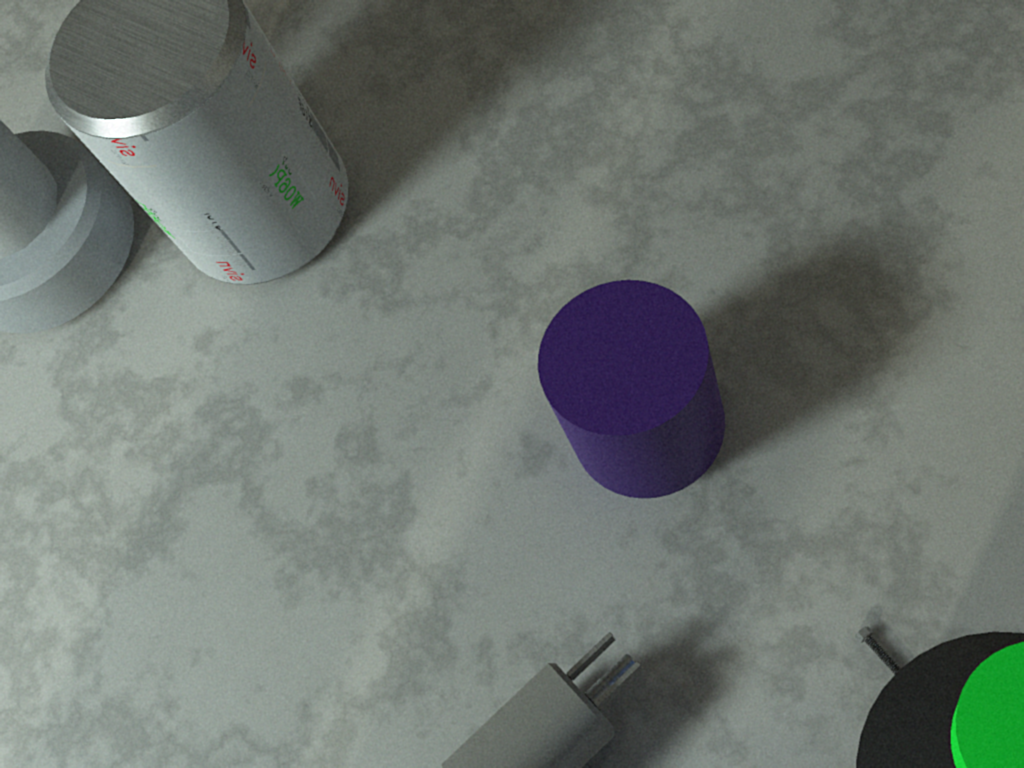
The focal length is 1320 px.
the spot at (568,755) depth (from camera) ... 15.5 inches
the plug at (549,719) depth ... 15.4 inches
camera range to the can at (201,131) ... 17.4 inches
